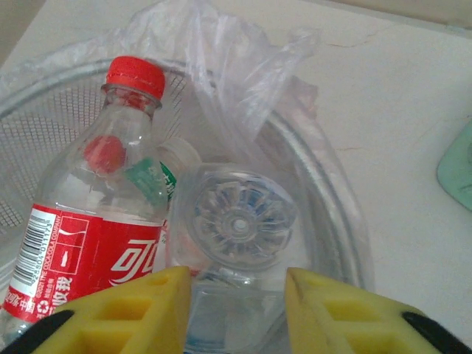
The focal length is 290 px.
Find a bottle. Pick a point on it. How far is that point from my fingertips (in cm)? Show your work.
Where the fingertips would meet: pixel (238, 280), depth ≈ 9.4 cm
Bottle: pixel (99, 212), depth ≈ 13.0 cm
Forward = object depth - fingertip depth = 13.0 - 9.4 = 3.6 cm
Right of the fingertips ≈ -6.2 cm
Down from the fingertips ≈ -1.8 cm
Straight-line distance = sqrt(forward^2 + right^2 + down^2) = sqrt(3.6^2 + (-6.2)^2 + (-1.8)^2) = 7.4 cm
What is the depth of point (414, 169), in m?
0.39
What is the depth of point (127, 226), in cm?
13.3
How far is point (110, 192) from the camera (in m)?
0.14
